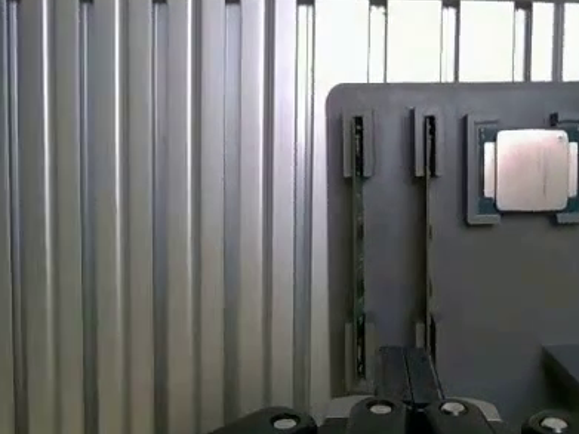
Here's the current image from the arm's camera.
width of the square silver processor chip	1.8 inches.
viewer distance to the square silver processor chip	11.8 inches.
